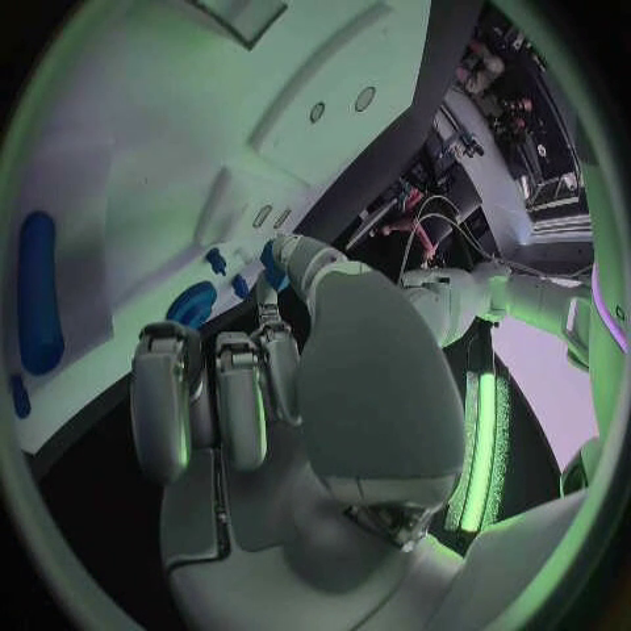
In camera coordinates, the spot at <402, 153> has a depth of 29.9 centimeters.
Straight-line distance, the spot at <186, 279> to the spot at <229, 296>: 13.0 centimeters.
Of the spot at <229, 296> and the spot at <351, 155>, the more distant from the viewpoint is the spot at <229, 296>.
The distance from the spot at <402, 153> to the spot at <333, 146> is 29.6 centimeters.
